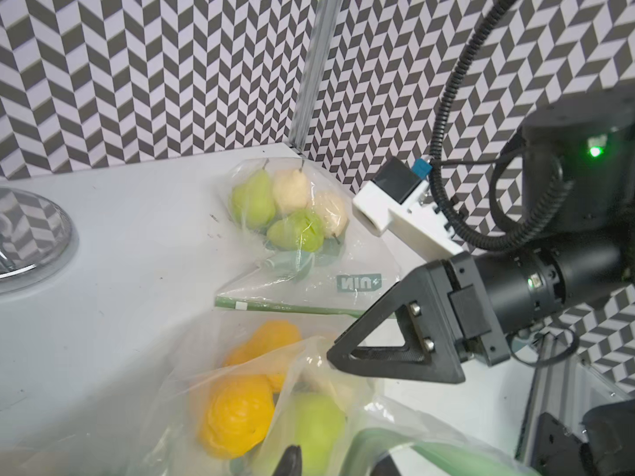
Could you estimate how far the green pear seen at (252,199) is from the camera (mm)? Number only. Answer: 440
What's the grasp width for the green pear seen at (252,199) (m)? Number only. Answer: 0.063
